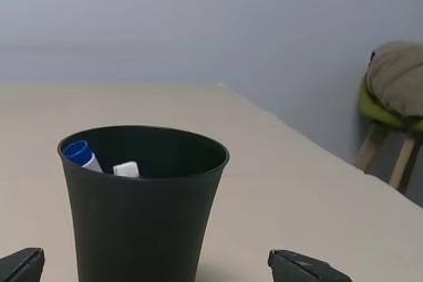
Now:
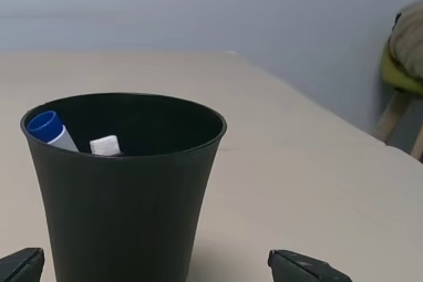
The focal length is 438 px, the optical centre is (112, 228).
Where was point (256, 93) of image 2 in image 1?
[245, 124]
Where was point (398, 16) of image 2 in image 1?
[372, 54]
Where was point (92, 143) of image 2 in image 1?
[115, 168]
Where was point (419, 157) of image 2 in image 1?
[396, 186]
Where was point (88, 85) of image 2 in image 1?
[87, 115]
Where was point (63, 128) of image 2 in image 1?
[93, 155]
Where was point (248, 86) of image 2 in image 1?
[237, 118]
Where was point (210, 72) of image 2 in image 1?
[201, 104]
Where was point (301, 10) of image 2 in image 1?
[284, 47]
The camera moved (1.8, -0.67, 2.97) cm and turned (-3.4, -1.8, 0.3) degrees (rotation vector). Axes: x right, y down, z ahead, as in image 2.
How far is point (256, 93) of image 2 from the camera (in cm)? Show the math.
In image 1: (245, 124)
Lens distortion: small
Without the rotation = (245, 124) rotated by (3.4, 1.8, -0.3) degrees = (262, 94)
Shift in x = 262 − 256 = 6 px, too small to triangulate
Estimated depth ≈ 67.6 cm
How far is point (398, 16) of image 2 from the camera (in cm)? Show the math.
In image 1: (372, 54)
Lens distortion: too large to triangulate
Estimated depth ≈ 128.7 cm
